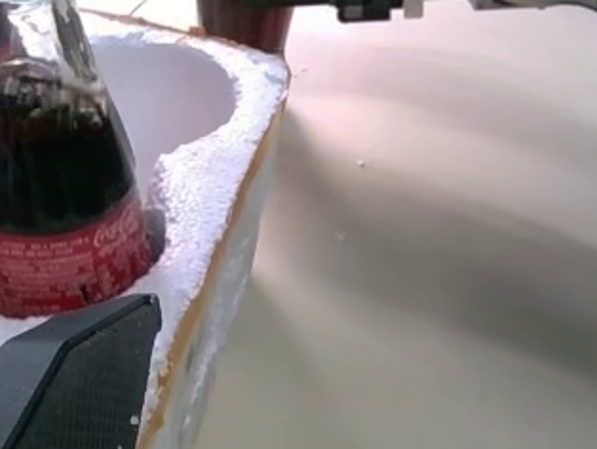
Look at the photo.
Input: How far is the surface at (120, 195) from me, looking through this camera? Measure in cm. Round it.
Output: About 20 cm.
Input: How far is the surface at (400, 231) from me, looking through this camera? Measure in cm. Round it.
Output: About 38 cm.
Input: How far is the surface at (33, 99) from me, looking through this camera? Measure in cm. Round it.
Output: About 18 cm.
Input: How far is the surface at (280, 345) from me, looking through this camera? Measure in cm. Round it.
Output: About 31 cm.
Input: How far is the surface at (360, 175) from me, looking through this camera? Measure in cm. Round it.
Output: About 41 cm.
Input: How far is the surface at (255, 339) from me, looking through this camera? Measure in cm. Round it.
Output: About 31 cm.
